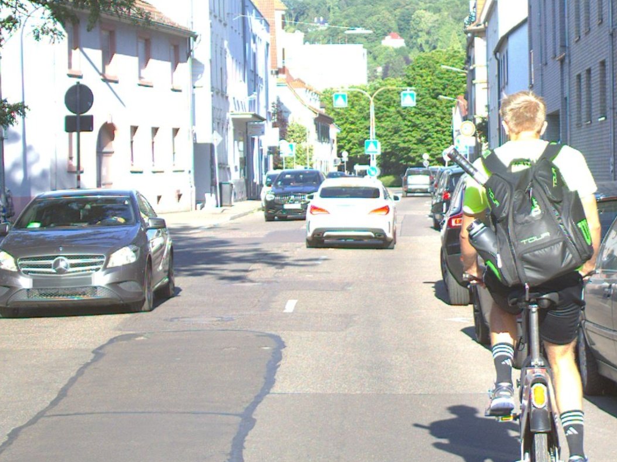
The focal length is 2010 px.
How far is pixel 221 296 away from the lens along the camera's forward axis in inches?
984

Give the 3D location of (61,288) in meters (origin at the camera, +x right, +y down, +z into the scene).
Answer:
(-2.77, 0.64, 22.70)

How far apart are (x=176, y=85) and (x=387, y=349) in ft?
181

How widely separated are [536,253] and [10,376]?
29.4ft

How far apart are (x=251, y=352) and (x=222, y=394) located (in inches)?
125

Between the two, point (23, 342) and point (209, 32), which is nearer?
point (23, 342)

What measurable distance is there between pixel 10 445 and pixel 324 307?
11.7 m

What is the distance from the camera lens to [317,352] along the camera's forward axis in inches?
688

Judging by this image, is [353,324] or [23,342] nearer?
[23,342]

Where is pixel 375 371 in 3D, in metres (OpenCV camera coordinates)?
(0.52, 1.09, 15.71)

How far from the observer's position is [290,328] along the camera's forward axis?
20.2 meters

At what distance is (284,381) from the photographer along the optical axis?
1492cm

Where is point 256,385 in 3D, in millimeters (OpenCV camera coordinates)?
(-378, 1118, 14647)

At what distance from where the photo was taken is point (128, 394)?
14.2 m

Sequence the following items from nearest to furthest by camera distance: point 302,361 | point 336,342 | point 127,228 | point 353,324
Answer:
point 302,361
point 336,342
point 353,324
point 127,228

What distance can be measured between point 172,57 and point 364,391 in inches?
2280

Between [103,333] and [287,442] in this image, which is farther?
[103,333]

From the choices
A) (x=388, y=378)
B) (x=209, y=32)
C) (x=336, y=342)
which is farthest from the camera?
(x=209, y=32)

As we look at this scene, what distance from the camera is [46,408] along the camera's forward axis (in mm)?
13742

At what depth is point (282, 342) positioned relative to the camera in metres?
18.5

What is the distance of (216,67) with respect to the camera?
257 feet

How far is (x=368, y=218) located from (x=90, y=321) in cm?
1804

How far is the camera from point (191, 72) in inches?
2943
